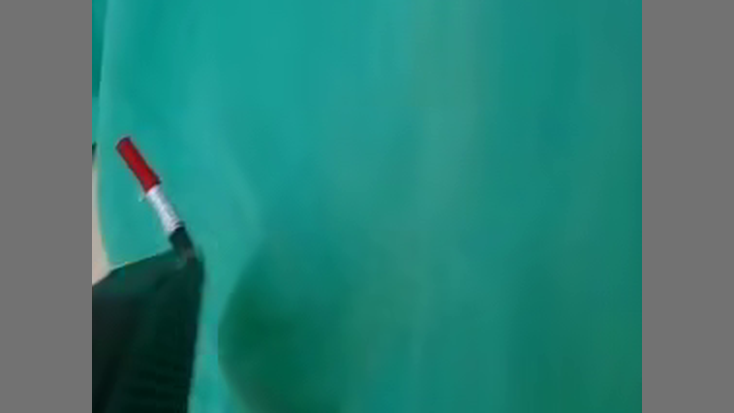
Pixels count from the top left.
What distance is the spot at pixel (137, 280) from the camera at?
8.6 cm.

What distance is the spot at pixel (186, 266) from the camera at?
9.1 cm.

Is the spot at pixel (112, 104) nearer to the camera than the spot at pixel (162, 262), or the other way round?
The spot at pixel (162, 262).

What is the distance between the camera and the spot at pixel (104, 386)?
6.7 cm.

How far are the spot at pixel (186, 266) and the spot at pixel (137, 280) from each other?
0.7 cm.

